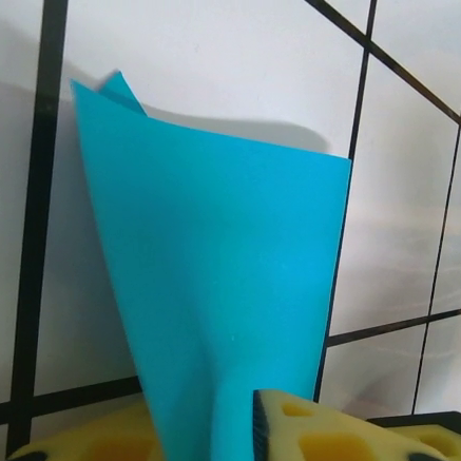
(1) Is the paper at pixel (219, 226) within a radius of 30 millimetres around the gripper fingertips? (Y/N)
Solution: N
